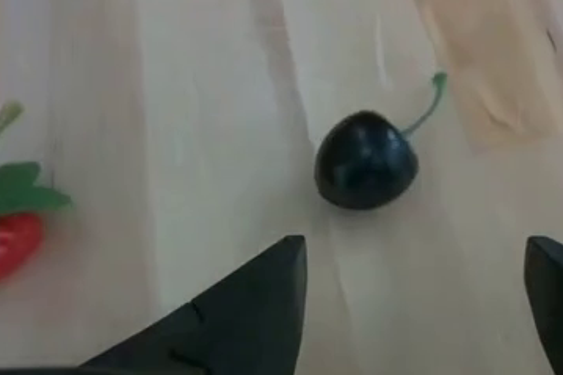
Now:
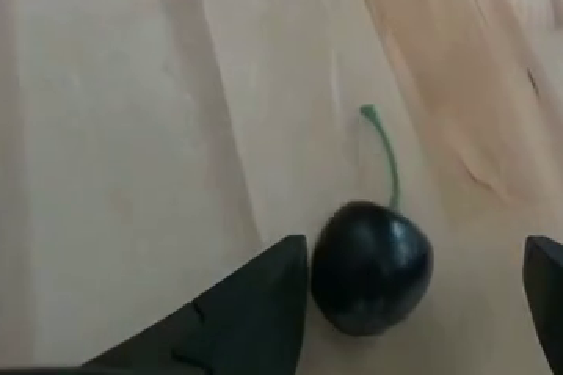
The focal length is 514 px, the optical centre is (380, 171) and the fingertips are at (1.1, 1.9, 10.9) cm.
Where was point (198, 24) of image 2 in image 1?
[273, 3]
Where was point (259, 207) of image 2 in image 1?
[314, 139]
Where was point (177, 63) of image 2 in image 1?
[256, 33]
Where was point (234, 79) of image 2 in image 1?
[300, 44]
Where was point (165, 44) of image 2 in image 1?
[247, 19]
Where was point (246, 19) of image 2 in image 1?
out of view
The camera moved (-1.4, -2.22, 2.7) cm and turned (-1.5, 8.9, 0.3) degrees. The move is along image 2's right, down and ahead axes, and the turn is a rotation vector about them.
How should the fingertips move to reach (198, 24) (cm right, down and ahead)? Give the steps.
Match in image 1: (273, 3)
Lens distortion: small
Without the rotation = (273, 3) rotated by (1.5, -8.9, -0.3) degrees = (184, -19)
Disparity in y = -19 - 24 = -43 px
Pixels from centre = -19 - 171 = -190 px
Depth = (focal length × move down - pixels from centre × move ahead) / disparity = (514 × (-2.22) - (-190) × 2.7) / (-43) = (-1141.08 - (-513)) / (-43) = -628.08 / (-43) = 14.6 cm
Right of the camera = (x - centre x) × depth / focal length = (198 - 380) × 14.6 / 514 = -5.2 cm
Down from the camera = (y - centre y) × depth / focal length = (24 - 171) × 14.6 / 514 = -4.2 cm
Offset = (right, down, depth) - fingertips = (-5.2, -4.2, 14.6) - (1.1, 1.9, 10.9) = (-6.3, -6.1, 3.7) cm
If I closed now, would that point be between the fingertips? no
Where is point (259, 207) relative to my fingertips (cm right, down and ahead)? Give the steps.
Match in image 1: (314, 139)
Lens distortion: small
Without the rotation = (314, 139) rotated by (1.5, -8.9, -0.3) degrees = (230, 125)
Disparity in y = 125 - 207 = -82 px
Pixels from centre = 125 - 171 = -46 px
Depth = (focal length × move down - pixels from centre × move ahead) / disparity = (514 × (-2.22) - (-46) × 2.7) / (-82) = (-1141.08 - (-124.2)) / (-82) = -1016.88 / (-82) = 12.4 cm
Right of the camera = (x - centre x) × depth / focal length = (259 - 380) × 12.4 / 514 = -2.9 cm
Down from the camera = (y - centre y) × depth / focal length = (207 - 171) × 12.4 / 514 = 0.9 cm
Offset = (right, down, depth) - fingertips = (-2.9, 0.9, 12.4) - (1.1, 1.9, 10.9) = (-4.0, -1.0, 1.5) cm
If I closed now, would that point be between the fingertips? no
